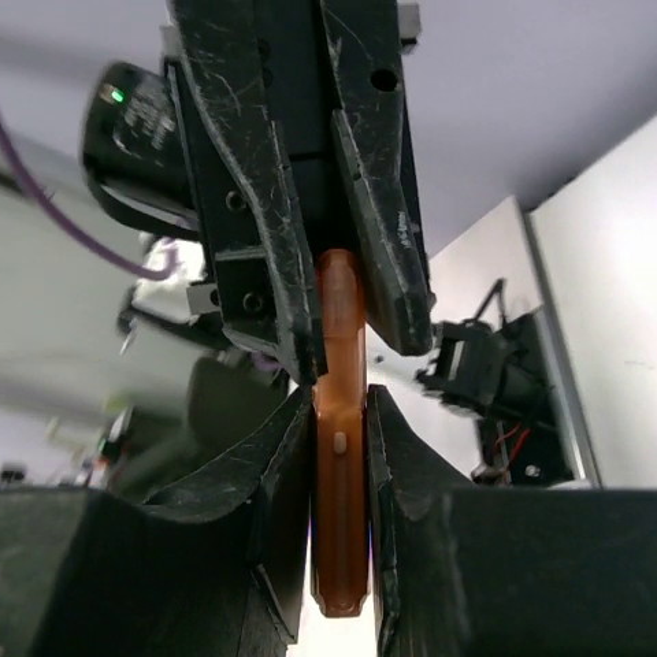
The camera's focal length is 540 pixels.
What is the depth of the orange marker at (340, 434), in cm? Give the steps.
Actual size ≈ 8.1 cm
Endpoints: (340, 251), (340, 616)
Apparent size = 616 - 251 = 365 px
Distance from the camera = focal length * actual size / apparent size = 540 * 8.1 / 365 = 12.0 cm
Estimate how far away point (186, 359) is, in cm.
287.6
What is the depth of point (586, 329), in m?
0.56
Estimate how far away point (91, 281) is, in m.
2.62
